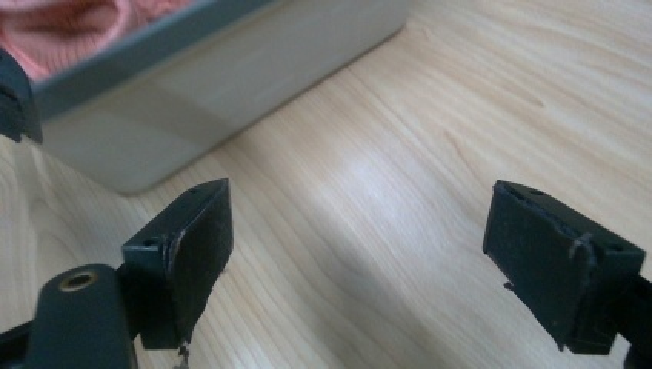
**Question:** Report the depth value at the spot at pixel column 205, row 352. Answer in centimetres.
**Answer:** 15.4 cm

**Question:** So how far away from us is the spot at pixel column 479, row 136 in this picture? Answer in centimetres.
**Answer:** 19.7 cm

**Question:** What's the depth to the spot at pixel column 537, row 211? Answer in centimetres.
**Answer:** 7.6 cm

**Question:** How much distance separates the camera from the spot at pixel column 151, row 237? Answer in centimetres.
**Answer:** 6.4 cm

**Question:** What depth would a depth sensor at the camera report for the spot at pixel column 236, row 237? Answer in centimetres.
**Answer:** 18.2 cm

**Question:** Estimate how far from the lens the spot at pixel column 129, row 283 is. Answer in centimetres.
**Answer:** 6.3 cm

